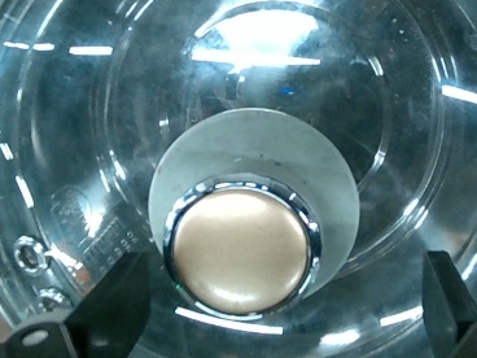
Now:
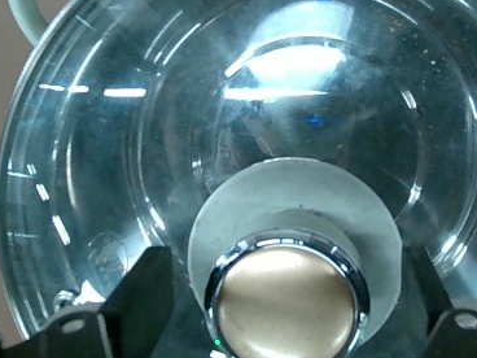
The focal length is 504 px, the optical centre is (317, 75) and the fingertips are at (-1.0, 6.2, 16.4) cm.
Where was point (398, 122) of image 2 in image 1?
[365, 88]
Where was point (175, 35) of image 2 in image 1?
out of view
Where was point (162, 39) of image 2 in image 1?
out of view
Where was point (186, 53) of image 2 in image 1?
[155, 12]
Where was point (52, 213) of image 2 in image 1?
[15, 172]
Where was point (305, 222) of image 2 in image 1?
[264, 169]
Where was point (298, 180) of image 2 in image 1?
[259, 130]
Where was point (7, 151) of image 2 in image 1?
out of view
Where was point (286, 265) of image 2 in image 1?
[244, 208]
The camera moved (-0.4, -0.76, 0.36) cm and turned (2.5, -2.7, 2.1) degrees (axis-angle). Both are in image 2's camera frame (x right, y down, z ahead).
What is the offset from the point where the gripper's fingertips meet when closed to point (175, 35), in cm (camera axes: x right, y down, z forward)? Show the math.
Same point in image 1: out of view, so can't triangulate
Estimated depth ~ 22.1 cm
Right of the camera = (x - centre x) * depth / focal length = (175 - 317) * 22.1 / 504 = -6.2 cm
Down from the camera = (y - centre y) * depth / focal length = (35 - 75) * 22.1 / 504 = -1.8 cm
Offset = (right, down, depth) - fingertips = (-6.2, -1.8, 22.1) - (-1.0, 6.2, 16.4) = (-5.2, -8.0, 5.7) cm
Between the fingers? no
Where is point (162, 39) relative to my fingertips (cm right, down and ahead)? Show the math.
Same point in image 1: out of view, so can't triangulate
Estimated depth ~ 21.9 cm
Right of the camera = (x - centre x) * depth / focal length = (162 - 317) * 21.9 / 504 = -6.7 cm
Down from the camera = (y - centre y) * depth / focal length = (39 - 75) * 21.9 / 504 = -1.6 cm
Offset = (right, down, depth) - fingertips = (-6.7, -1.6, 21.9) - (-1.0, 6.2, 16.4) = (-5.7, -7.8, 5.5) cm
Between the fingers? no
